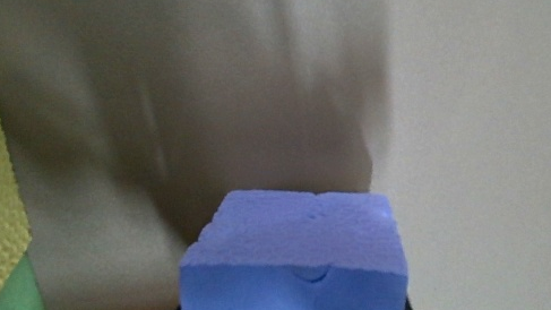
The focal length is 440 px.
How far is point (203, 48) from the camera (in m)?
0.138
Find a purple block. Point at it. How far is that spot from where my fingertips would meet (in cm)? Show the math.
Where the fingertips would meet: at (301, 305), depth ≈ 16.4 cm
Purple block: at (292, 309), depth ≈ 11.3 cm
Ahead = object depth − fingertip depth = 11.3 − 16.4 = -5.1 cm
Right of the fingertips ≈ 0.1 cm
Down from the fingertips ≈ -1.9 cm
Total distance = √(ahead² + right² + down²) = √((-5.1)² + 0.1² + (-1.9)²) = 5.4 cm
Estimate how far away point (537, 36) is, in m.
0.161
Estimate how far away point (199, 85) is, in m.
0.143
